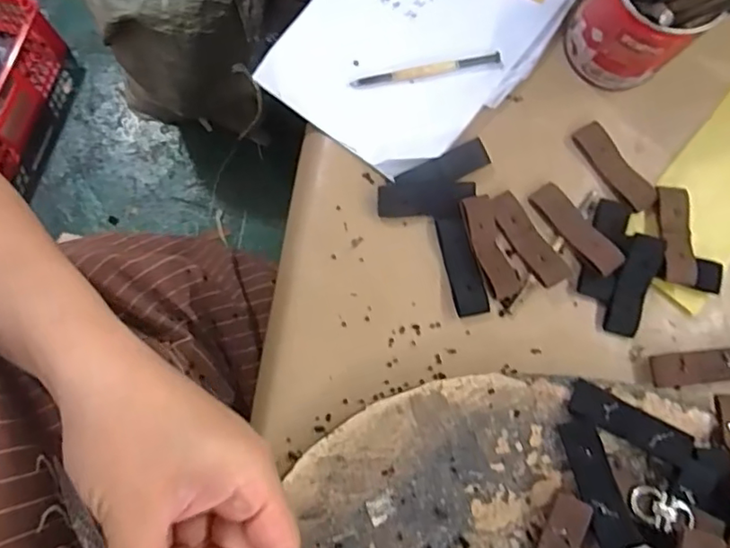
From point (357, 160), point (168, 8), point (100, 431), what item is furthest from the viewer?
point (168, 8)

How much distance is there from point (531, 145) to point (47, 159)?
39.25 inches

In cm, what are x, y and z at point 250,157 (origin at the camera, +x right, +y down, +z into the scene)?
(-21.5, -21.9, 106.1)

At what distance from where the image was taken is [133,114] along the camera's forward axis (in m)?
1.083

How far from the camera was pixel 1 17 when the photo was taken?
1048 mm

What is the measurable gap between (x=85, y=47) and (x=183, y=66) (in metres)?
0.473

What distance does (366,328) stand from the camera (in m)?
0.348

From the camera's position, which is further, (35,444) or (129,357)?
(35,444)

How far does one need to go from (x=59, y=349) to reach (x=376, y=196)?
20.4 centimetres

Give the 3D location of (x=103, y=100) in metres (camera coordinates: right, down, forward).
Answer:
(-0.513, -0.341, 1.082)

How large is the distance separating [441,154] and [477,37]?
0.273ft

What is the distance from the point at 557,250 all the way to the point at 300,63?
0.658 ft

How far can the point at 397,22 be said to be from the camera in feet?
1.236

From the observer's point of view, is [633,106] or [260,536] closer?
[260,536]

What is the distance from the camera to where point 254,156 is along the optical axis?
106.4 centimetres

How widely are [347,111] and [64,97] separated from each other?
0.950m

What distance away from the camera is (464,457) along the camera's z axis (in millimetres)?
330

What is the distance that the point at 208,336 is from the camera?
16.48 inches

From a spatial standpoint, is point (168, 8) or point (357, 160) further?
point (168, 8)

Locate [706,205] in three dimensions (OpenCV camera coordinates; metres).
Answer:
(0.214, -0.044, 0.378)

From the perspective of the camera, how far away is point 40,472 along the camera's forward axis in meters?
0.248

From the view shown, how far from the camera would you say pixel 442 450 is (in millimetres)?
328

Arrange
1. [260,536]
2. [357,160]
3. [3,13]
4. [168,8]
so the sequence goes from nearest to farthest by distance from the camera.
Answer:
[260,536] → [357,160] → [168,8] → [3,13]
